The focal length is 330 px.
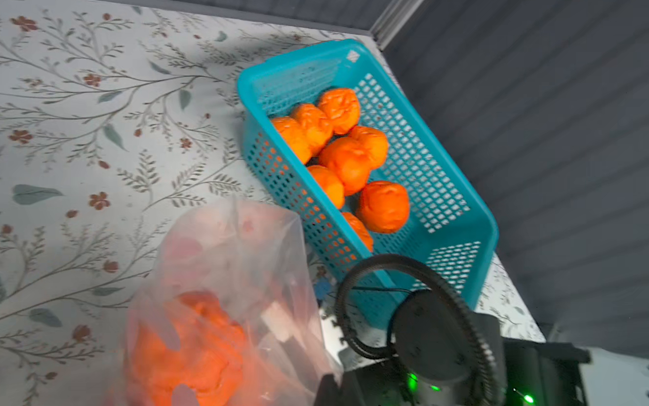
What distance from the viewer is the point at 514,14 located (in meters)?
0.61

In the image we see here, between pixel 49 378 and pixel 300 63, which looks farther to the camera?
pixel 300 63

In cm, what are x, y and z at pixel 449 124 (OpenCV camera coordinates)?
(28.6, -16.8, 74.1)

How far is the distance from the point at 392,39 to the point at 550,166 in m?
0.45

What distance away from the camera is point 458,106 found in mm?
716

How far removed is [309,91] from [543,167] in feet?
1.58

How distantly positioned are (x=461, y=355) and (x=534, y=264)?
0.58 metres

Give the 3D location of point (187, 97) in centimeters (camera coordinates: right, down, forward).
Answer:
(-16.9, -12.2, 41.4)

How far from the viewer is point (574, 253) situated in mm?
616

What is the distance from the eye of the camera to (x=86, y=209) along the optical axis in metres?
0.31

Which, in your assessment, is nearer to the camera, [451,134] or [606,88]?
[606,88]

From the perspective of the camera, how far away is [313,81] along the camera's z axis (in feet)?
1.50

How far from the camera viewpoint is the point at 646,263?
54.5cm

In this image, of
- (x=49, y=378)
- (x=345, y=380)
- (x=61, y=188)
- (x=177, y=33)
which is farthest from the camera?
(x=177, y=33)

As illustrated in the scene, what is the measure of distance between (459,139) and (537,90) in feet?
0.56

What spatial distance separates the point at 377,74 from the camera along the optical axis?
0.49 meters

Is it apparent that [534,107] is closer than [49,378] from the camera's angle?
No

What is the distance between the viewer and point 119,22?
406 millimetres

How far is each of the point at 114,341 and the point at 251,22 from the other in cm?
46.6

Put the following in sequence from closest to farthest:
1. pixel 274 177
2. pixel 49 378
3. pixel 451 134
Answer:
pixel 49 378
pixel 274 177
pixel 451 134

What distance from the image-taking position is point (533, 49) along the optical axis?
1.954ft

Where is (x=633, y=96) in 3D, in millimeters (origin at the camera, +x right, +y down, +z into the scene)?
(499, -160, 512)

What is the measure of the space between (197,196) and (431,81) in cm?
60.0
